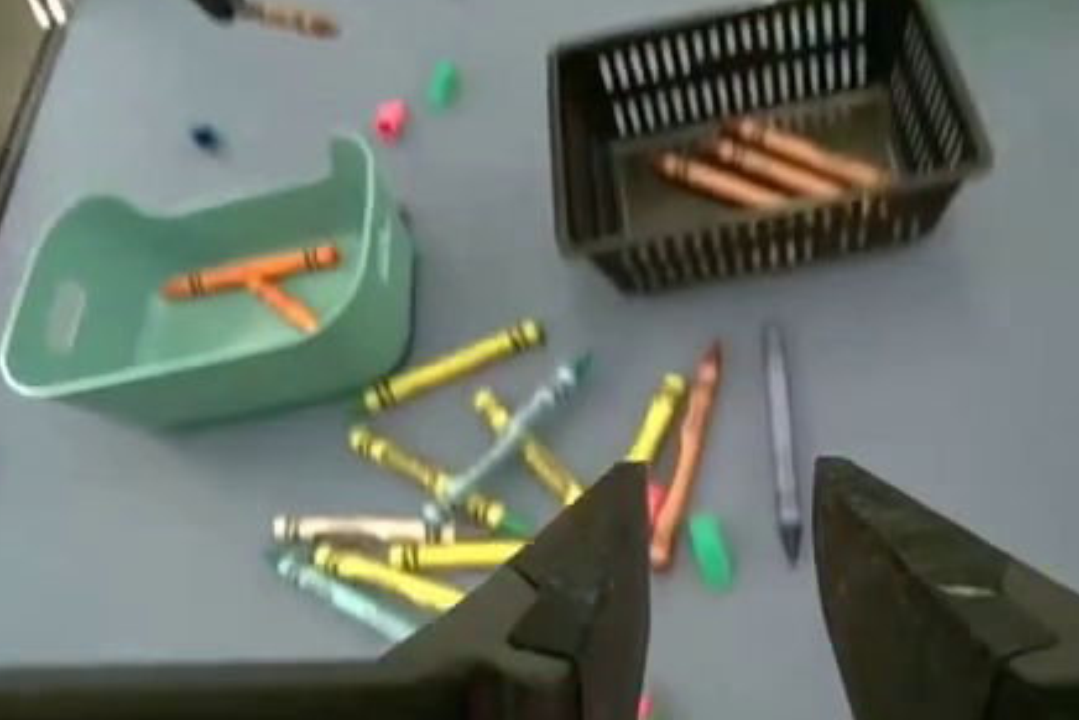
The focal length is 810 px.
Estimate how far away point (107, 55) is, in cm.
50.4
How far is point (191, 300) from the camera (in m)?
0.384
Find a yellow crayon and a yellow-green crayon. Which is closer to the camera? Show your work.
Yellow crayon: at (518, 337), depth ≈ 33.4 cm
Yellow-green crayon: at (337, 562), depth ≈ 30.3 cm
Compare the depths: 30.3 < 33.4
Closer: yellow-green crayon
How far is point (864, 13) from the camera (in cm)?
33.6
